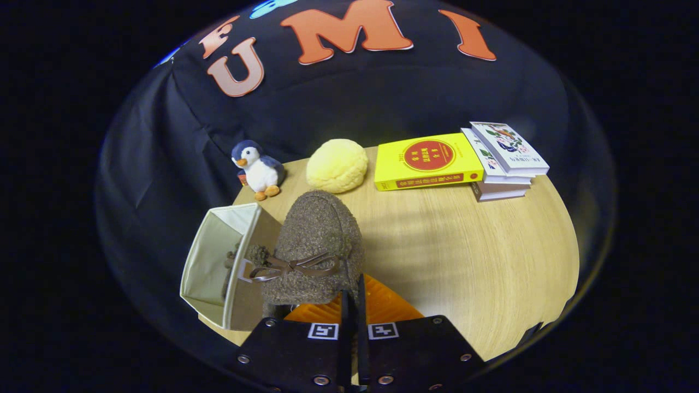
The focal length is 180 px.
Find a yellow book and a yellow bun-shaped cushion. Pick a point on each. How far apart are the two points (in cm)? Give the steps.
Yellow book: at (426, 161), depth ≈ 41.4 cm
Yellow bun-shaped cushion: at (337, 165), depth ≈ 42.3 cm
Gap across the image ≈ 22.2 cm
Depth gap = 42.3 − 41.4 = 0.9 cm
Total distance = √(gap across the image² + depth gap²) = √(22.2² + 0.9²) = 22.2 cm
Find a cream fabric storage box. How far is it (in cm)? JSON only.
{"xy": [211, 257], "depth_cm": 30.5}
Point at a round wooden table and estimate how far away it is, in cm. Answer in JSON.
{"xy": [470, 257], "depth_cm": 28.3}
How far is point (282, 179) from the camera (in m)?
0.63
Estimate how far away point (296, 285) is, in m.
0.11
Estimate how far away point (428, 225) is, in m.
0.36
